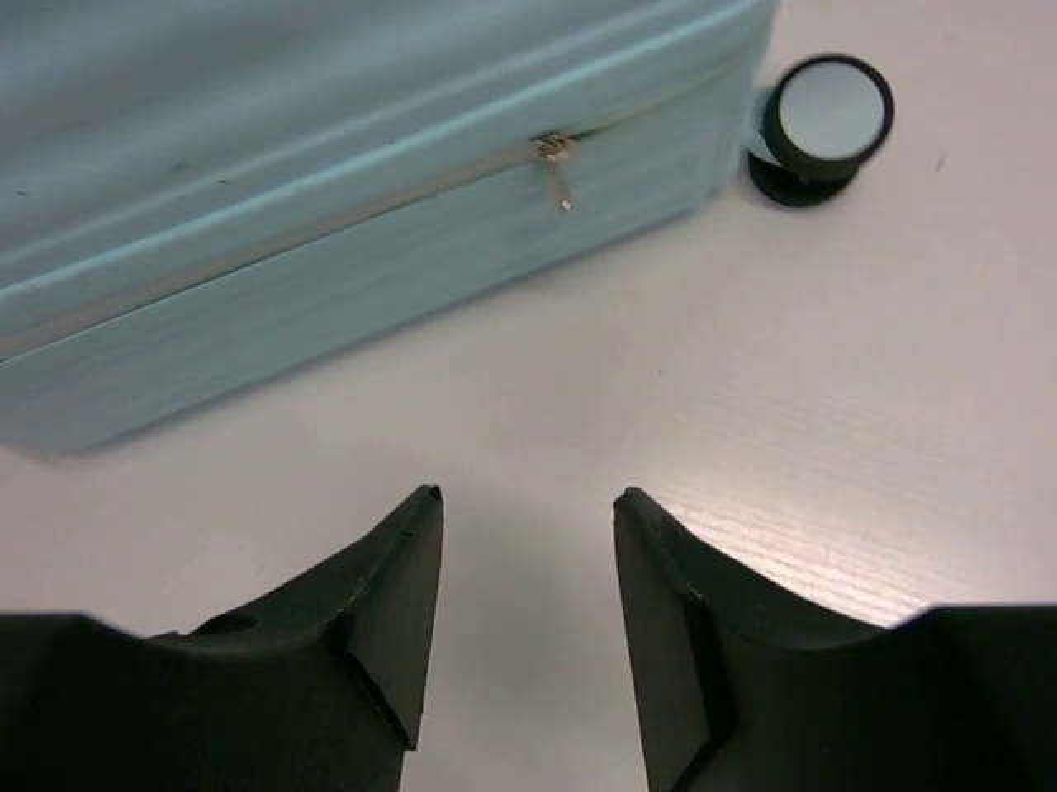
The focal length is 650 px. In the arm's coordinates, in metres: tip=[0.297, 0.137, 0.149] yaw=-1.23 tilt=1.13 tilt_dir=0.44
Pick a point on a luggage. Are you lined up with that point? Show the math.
Luggage: at (248, 185)
Going straight down, the gripper lands at: (602, 541)
Error right in the picture: about -0.095 m
Error up in the picture: about 0.105 m
Picture right, in the arm's axes = (cos(yaw), sin(yaw)) = (cos(-1.23), sin(-1.23)) = (0.334, -0.942)
Picture up, in the arm's axes = (-sin(yaw), cos(yaw)) = (0.942, 0.334)
Move = error right * picture right + error up * picture up = -0.095 * (0.334, -0.942) + 0.105 * (0.942, 0.334) = (0.067, 0.125) m
New position = tip + move = (0.297, 0.137) + (0.067, 0.125) = (0.364, 0.262) m
Length of the move = sqrt(0.067^2 + 0.125^2) = 0.142 m
Lined up (within 0.02 m)? 0.142 >= 0.02, so no
